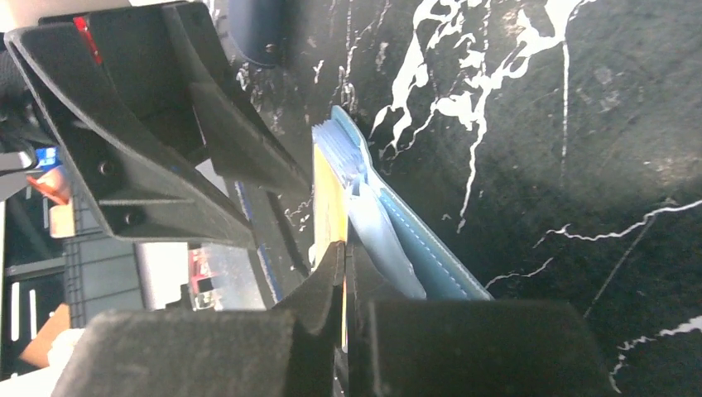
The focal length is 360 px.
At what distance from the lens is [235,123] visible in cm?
19.8

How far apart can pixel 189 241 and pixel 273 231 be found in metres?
0.173

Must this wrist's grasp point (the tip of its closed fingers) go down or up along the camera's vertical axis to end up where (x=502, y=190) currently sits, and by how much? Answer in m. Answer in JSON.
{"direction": "up", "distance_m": 0.022}

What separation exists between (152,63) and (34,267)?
9.989ft

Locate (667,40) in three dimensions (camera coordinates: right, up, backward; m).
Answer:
(0.070, 0.036, -0.079)

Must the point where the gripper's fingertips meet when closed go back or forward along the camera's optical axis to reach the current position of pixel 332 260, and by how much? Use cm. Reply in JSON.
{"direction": "back", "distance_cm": 3.4}

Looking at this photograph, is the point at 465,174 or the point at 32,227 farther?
the point at 32,227

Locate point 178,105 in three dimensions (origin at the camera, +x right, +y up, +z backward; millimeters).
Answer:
(-99, 55, -204)

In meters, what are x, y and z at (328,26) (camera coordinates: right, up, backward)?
(-0.013, 0.098, -0.200)

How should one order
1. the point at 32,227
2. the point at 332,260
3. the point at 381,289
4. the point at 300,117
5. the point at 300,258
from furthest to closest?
the point at 32,227, the point at 300,258, the point at 300,117, the point at 332,260, the point at 381,289

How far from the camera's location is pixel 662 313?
8.8cm

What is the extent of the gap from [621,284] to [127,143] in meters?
0.181

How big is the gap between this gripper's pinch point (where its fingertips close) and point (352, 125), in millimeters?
65

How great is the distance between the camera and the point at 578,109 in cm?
9.7

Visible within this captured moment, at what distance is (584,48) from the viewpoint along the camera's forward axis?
93 mm

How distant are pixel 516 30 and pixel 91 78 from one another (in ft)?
0.530

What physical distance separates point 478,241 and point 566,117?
0.052m

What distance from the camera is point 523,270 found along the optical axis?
0.119 metres

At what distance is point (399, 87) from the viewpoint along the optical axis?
0.158m

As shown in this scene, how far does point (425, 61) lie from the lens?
0.142m

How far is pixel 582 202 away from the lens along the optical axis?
10.0 cm

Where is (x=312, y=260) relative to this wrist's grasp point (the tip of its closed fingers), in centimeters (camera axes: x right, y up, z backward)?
(-2.2, -2.6, -12.2)

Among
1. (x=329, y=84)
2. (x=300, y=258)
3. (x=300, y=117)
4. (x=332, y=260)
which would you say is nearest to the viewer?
(x=332, y=260)

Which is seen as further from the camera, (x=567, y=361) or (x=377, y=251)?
(x=377, y=251)

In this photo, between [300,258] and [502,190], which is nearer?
[502,190]

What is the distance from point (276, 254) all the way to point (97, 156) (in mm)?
211

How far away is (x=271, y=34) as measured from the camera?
0.815 feet
